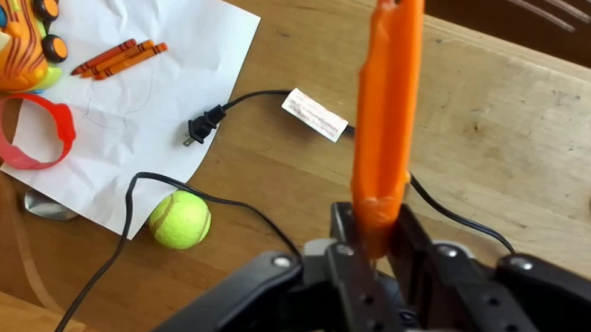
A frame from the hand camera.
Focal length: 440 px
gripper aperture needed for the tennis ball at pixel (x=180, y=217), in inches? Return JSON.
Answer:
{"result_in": 2.4}
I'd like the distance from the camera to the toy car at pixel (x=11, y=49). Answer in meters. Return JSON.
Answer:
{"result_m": 0.436}
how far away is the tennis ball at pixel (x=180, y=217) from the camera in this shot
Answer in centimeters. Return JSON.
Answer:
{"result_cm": 44.9}
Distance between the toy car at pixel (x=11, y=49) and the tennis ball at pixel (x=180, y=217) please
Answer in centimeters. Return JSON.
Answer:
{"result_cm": 23.3}
